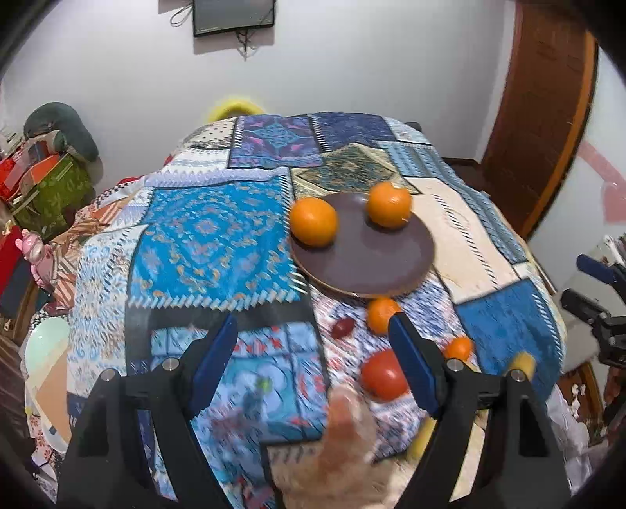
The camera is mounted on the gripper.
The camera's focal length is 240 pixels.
1. If I'm looking through this camera, how far away is the spot at [139, 180]?
0.618 m from the camera.
2. If I'm looking through this camera, how far away is the spot at [379, 91]?
1.216 m from the camera.
3. If I'm looking through this camera, how far away is the spot at [395, 79]?
1.167 m from the camera.
4. If I'm looking through this camera, how far away is the spot at [303, 143]?
0.534 m from the camera.
